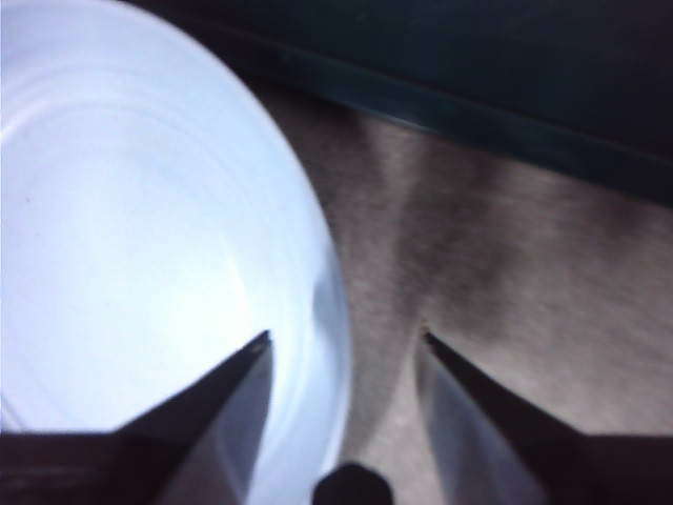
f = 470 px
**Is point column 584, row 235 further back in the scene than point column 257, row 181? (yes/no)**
no

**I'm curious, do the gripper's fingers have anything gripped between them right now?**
Nothing that can be seen

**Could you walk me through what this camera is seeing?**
A pale, round, plate-like dish fills much of the left side, resting on a blotchy brownish surface. A dark, greenish straight-edged object runs along the top right. Two blurry gripper fingers reach in from the bottom.

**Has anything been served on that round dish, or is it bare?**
It looks empty

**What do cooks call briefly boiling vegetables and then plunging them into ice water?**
Blanching

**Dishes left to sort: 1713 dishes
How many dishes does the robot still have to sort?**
There are 1713 dishes left to sort.

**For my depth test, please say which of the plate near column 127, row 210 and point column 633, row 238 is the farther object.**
the plate near column 127, row 210

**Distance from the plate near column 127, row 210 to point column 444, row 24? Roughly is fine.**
roughly 0.12 m

